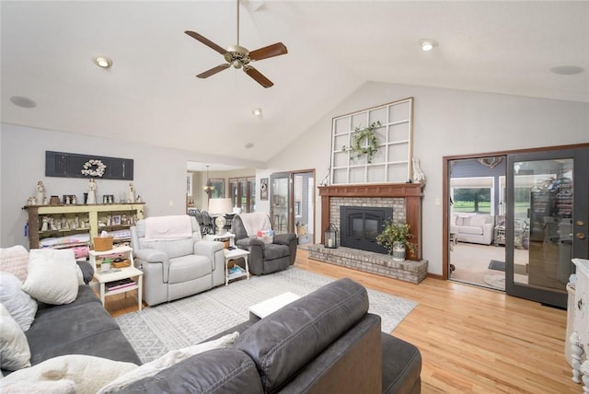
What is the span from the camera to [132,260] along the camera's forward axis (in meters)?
3.14

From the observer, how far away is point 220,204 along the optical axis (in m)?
4.52

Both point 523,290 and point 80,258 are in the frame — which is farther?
point 80,258

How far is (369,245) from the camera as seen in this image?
4.92 meters

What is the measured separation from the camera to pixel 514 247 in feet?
11.2

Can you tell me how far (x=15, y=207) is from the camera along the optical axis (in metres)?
3.98

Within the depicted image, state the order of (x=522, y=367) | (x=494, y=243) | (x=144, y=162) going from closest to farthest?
1. (x=522, y=367)
2. (x=144, y=162)
3. (x=494, y=243)

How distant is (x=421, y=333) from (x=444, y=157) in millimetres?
2846

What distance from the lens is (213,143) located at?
231 inches

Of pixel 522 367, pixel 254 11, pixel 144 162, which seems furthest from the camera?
pixel 144 162

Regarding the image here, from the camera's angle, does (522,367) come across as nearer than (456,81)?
Yes

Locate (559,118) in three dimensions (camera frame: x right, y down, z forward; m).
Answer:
(3.38, -1.01, 3.23)

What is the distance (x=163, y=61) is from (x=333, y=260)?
14.2 ft

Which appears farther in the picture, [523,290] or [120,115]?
[120,115]

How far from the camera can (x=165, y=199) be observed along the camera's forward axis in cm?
559

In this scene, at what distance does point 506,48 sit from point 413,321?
2841 mm

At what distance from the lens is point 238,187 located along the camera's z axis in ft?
35.0

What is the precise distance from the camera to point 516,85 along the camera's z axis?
10.3 ft

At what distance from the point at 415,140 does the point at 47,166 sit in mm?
6324

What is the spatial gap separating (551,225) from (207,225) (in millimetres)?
7546

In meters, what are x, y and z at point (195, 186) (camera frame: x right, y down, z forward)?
(-4.55, -0.49, 11.62)

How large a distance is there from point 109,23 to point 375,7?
9.61ft

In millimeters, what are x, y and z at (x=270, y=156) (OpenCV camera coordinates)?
(-708, -1162, 7336)
